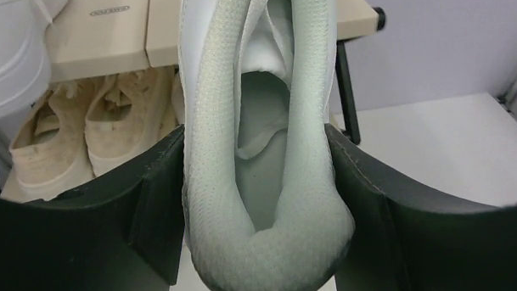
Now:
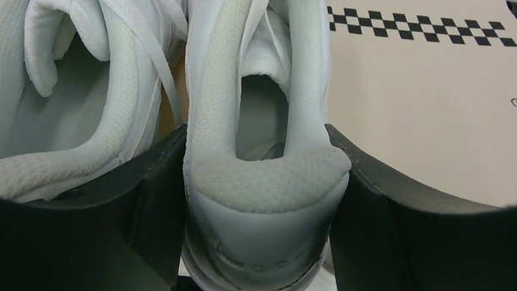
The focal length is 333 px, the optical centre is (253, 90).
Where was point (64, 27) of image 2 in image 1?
out of view
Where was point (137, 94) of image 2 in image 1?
out of view
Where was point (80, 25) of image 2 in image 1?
out of view
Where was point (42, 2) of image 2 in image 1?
out of view
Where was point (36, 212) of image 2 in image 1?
on the gripper
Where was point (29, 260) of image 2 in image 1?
on the gripper
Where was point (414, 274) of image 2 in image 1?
on the gripper
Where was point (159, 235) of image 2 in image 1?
on the gripper
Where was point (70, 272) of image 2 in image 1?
on the gripper
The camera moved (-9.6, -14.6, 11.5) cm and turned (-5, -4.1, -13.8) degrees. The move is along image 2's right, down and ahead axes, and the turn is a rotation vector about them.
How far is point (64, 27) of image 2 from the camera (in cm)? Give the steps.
Same point in image 1: out of view, so can't triangulate
Estimated depth: about 15.4 cm
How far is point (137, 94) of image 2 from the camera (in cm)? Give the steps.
Same point in image 1: out of view, so can't triangulate
Estimated depth: about 13.0 cm
